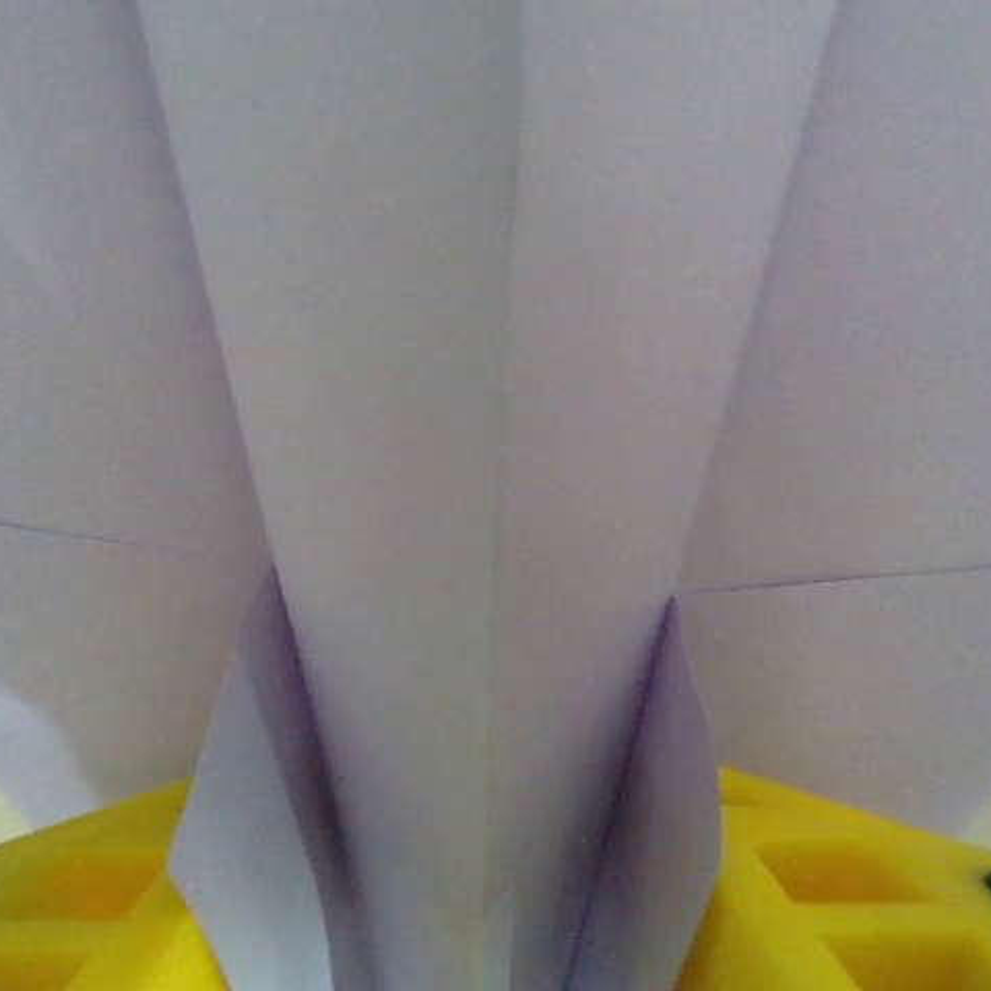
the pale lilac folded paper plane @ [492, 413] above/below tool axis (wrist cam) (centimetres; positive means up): +4.9
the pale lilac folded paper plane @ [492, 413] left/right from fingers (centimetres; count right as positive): +0.2
